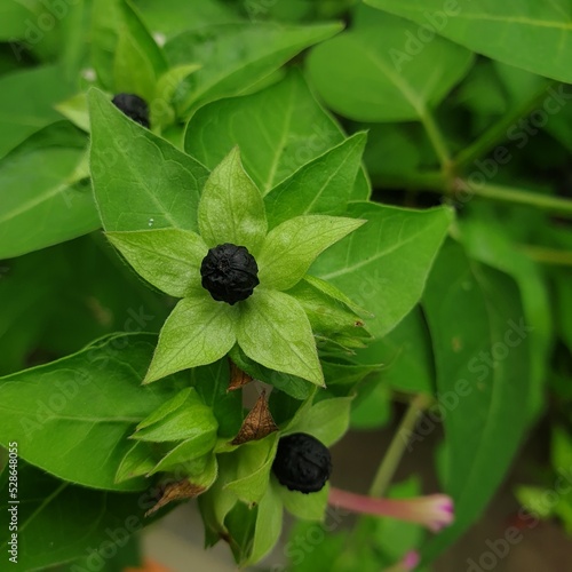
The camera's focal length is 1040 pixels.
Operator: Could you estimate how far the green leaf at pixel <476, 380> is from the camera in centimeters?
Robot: 18.7 cm
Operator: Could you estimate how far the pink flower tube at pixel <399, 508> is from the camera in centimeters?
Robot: 15.8 cm
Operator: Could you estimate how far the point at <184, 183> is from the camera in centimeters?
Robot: 13.3 cm
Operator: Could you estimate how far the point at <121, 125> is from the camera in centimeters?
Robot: 12.8 cm
